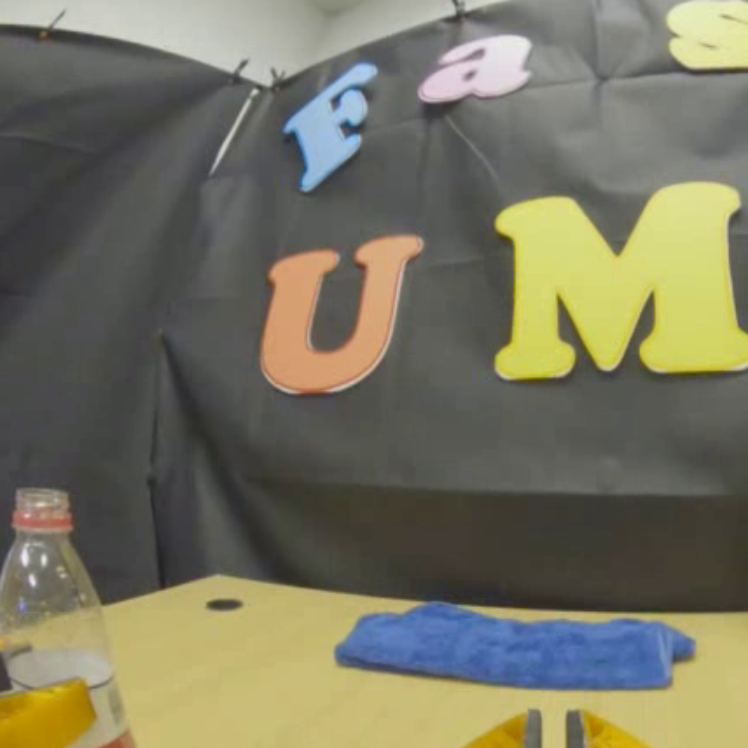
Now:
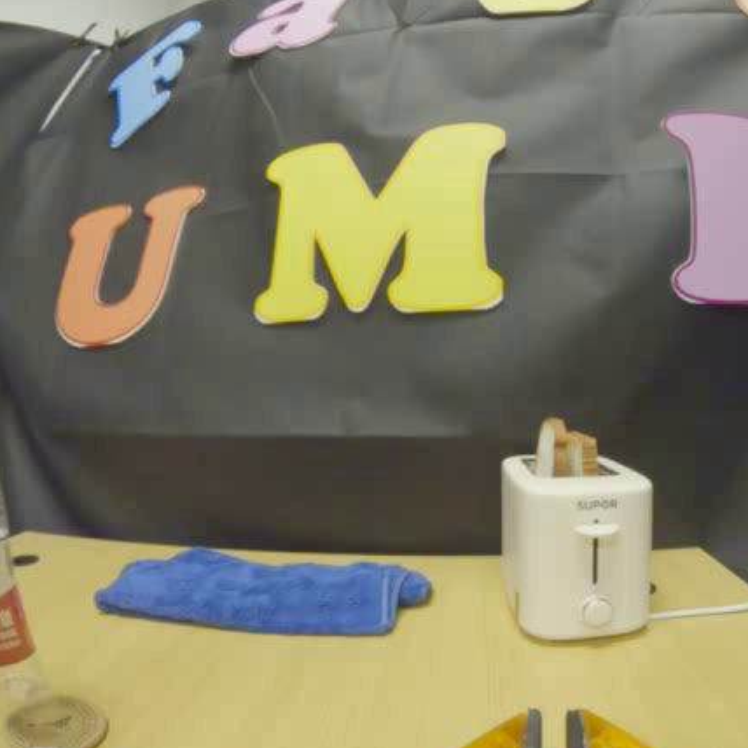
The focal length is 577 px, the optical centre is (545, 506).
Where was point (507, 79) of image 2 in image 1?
[722, 137]
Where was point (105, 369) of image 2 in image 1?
[322, 417]
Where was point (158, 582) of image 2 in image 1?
[408, 637]
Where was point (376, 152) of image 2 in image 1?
[610, 209]
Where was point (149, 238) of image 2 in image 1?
[365, 286]
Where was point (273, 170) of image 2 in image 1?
[502, 223]
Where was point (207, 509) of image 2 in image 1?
[439, 562]
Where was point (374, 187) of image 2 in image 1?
[615, 245]
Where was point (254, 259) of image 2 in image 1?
[489, 313]
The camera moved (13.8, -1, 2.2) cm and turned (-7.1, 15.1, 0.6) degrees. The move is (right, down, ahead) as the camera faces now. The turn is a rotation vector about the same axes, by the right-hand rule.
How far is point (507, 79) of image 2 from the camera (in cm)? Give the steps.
Match in image 1: (722, 137)
Lens distortion: too large to triangulate
Depth ≈ 61.4 cm
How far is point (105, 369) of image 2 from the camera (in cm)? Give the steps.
Match in image 1: (322, 417)
Lens distortion: too large to triangulate
Depth ≈ 71.7 cm
